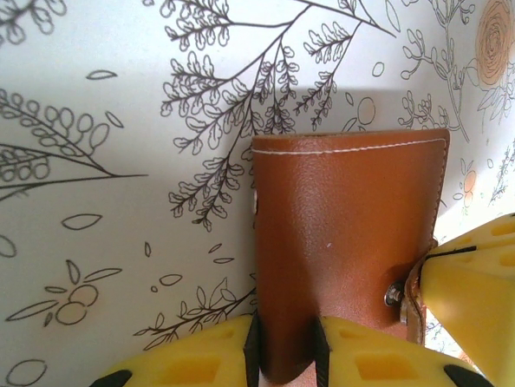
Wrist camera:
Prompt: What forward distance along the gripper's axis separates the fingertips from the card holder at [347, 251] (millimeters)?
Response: 6 millimeters or so.

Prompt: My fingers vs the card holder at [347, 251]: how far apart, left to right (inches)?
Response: Around 0.6 inches to the right.

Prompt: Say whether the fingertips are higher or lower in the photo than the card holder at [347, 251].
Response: In the photo, the fingertips appear lower than the card holder at [347, 251].

